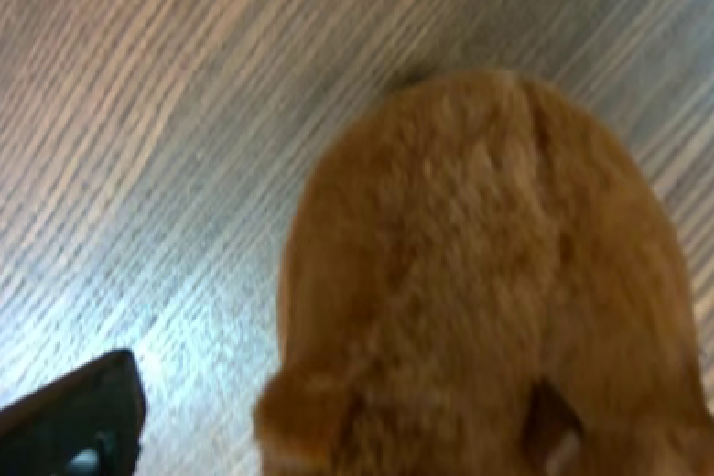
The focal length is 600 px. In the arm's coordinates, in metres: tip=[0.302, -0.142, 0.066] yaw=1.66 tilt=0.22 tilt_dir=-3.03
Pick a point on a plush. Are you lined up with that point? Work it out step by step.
Plush: pixel (487, 292)
Spot straight below the gripper: (436, 380)
Offset right in the image ≈ 0.007 m
Offset up in the image ≈ 0.020 m
Image right, in the arm's axes = (cos(yaw), sin(yaw)) = (cos(1.66), sin(1.66)) = (-0.089, 0.996)
Image up, in the arm's axes = (-sin(yaw), cos(yaw)) = (-0.996, -0.089)
Move = offset right * image right + offset up * image up = 0.007 * (-0.089, 0.996) + 0.020 * (-0.996, -0.089) = (-0.021, 0.005) m
Target = tip + move = (0.302, -0.142) + (-0.021, 0.005) = (0.281, -0.137) m
Distance to move = sqrt((-0.021)^2 + 0.005^2) = 0.022 m
Lined up (within 0.02 m)? 0.022 >= 0.02, so no
